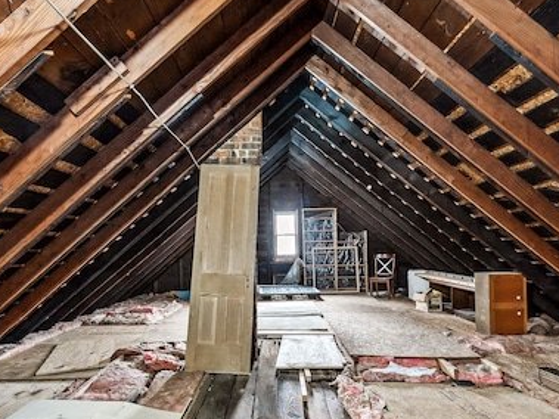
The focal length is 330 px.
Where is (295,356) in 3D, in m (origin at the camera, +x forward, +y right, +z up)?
(2.97, 0.14, -1.40)

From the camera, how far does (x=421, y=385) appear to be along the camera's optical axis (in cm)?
275

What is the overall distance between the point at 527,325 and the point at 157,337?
184 inches

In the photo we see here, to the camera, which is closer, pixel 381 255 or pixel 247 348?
pixel 247 348

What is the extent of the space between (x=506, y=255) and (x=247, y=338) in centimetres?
349

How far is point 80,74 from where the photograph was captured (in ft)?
5.47

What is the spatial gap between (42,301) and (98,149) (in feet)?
6.67

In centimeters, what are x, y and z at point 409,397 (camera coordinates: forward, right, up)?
(249, 101, -149)

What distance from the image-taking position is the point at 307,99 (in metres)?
4.94

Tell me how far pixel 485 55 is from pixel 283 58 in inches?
57.1

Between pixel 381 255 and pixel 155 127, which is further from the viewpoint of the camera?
pixel 381 255

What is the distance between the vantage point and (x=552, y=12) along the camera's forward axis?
1.75m

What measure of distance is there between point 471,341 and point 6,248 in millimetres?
4499

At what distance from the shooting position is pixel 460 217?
4310 mm

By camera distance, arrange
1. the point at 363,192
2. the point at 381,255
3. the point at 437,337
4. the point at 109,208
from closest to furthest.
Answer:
the point at 109,208
the point at 437,337
the point at 363,192
the point at 381,255

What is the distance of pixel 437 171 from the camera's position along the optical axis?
348 cm

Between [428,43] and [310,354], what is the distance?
8.47 ft

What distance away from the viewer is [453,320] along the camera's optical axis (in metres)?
5.00

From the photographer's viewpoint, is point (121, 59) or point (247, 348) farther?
point (247, 348)

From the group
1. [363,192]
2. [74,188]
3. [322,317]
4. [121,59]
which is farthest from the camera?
[363,192]

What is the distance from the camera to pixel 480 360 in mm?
3097

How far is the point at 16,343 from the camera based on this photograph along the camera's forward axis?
3.56 meters

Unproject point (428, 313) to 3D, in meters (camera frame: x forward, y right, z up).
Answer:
(5.69, 2.55, -1.85)
